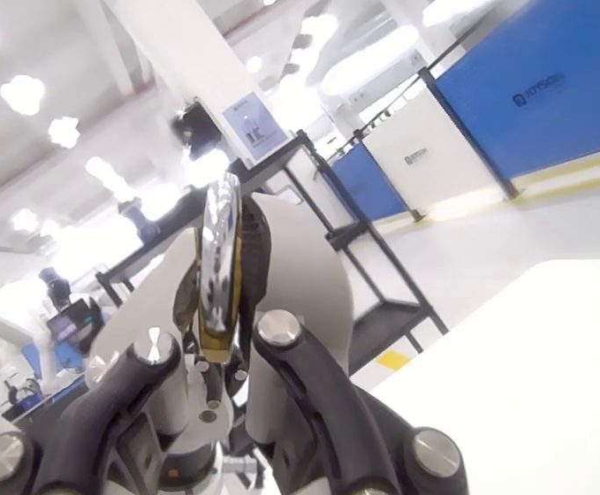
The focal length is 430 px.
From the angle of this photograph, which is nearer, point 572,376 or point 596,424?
point 596,424

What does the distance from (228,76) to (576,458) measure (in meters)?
2.385

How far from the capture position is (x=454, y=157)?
362.4 centimetres

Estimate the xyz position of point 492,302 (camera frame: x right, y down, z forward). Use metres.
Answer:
(0.294, 0.086, 0.710)

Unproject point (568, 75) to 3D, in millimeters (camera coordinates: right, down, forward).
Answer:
(1473, -947, 2515)

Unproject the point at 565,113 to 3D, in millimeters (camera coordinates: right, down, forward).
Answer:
(1547, -783, 2686)

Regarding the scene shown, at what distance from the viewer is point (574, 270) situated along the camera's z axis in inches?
25.39

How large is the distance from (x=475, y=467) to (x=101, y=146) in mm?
4852

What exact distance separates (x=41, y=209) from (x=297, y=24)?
3.711 metres

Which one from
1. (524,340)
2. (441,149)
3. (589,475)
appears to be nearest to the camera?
(589,475)

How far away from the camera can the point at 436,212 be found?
4.278 m

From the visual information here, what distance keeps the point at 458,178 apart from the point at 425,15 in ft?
7.949

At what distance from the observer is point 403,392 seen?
0.642 meters

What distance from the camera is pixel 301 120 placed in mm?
5343

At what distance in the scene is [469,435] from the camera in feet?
1.586

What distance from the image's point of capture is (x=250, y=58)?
494.7 cm

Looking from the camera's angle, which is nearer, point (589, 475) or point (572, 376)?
point (589, 475)

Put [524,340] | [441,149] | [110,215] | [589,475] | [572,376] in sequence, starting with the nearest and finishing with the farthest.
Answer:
[589,475], [572,376], [524,340], [441,149], [110,215]

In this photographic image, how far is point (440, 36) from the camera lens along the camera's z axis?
500.2 cm

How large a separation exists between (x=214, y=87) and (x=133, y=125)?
8.496ft

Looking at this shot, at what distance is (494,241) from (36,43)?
3.506 meters

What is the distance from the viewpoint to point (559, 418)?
432 mm
